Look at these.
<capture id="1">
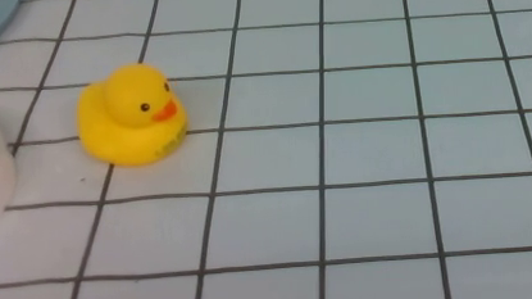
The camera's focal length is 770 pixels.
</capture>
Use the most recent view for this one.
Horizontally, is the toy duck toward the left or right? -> left
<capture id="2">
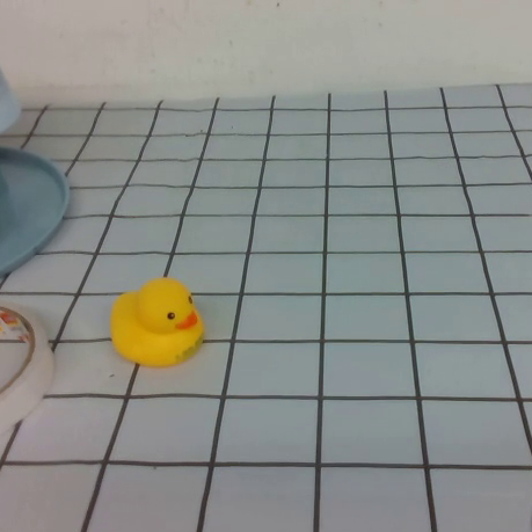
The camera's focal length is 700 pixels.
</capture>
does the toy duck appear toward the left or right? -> left
